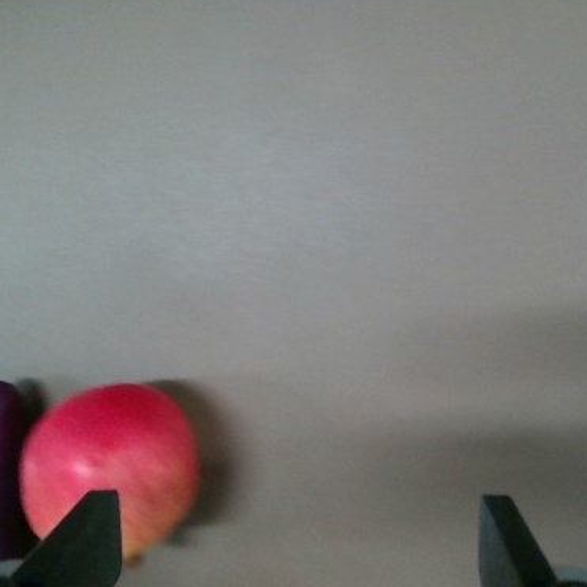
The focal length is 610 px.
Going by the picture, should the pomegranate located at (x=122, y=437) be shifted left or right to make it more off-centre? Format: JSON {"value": "left"}
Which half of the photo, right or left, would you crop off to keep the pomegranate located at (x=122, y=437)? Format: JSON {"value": "right"}
